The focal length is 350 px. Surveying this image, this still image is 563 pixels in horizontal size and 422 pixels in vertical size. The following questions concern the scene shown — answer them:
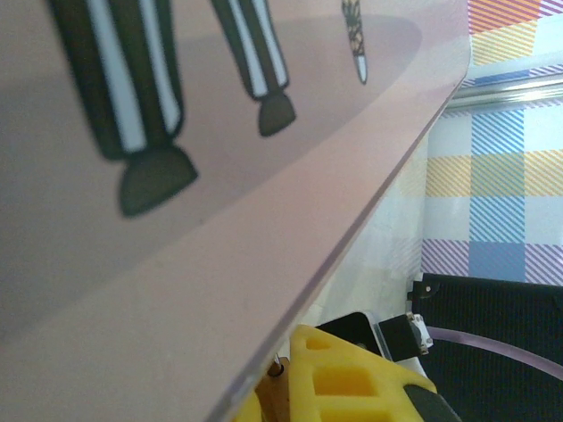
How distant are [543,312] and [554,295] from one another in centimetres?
2.5

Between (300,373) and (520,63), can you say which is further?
(520,63)

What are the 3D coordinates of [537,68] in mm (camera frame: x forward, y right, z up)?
(638, 464, 259)

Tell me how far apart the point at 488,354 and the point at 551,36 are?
0.507 meters

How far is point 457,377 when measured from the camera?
1.518 ft

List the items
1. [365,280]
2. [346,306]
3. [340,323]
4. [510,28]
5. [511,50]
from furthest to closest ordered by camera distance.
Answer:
[511,50], [510,28], [365,280], [346,306], [340,323]

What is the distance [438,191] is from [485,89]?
219 millimetres

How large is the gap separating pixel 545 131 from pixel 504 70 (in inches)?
5.37

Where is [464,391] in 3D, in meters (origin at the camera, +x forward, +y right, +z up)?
(0.455, 0.238, -0.235)

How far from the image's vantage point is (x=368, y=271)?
1.176 ft

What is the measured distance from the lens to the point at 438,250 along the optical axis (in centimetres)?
68.7

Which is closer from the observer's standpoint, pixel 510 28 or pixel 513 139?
pixel 510 28

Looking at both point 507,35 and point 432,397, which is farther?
point 507,35

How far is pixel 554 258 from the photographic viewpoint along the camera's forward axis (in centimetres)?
59.7

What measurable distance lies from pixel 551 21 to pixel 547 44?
52 mm

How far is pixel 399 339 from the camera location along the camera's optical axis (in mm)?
194

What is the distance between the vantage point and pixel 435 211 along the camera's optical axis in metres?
0.709

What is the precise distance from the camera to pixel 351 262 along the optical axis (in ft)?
1.031

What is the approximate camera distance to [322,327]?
21.0 cm

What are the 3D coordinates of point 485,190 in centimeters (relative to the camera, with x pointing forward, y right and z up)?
(67.7, 39.4, 4.0)

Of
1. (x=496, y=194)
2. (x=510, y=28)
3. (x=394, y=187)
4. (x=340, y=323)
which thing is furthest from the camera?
(x=496, y=194)

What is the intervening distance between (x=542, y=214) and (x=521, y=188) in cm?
5.8

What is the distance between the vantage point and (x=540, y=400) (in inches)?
16.32
